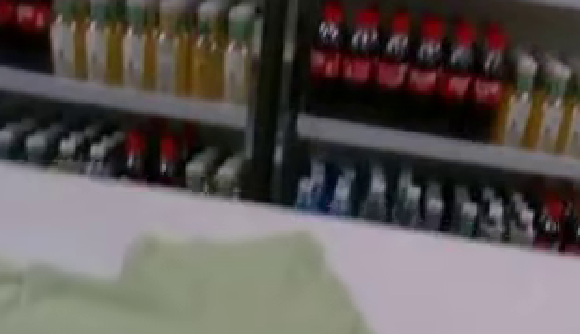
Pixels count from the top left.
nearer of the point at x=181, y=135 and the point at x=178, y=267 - the point at x=178, y=267
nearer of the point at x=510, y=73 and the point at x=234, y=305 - the point at x=234, y=305
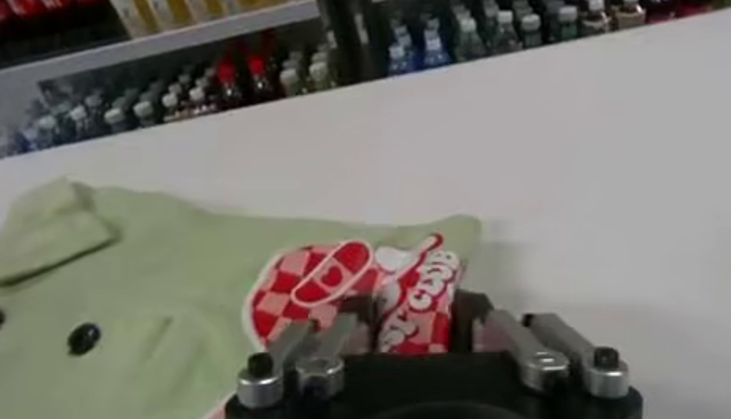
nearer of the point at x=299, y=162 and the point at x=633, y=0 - the point at x=299, y=162
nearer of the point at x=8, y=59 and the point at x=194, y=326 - the point at x=194, y=326
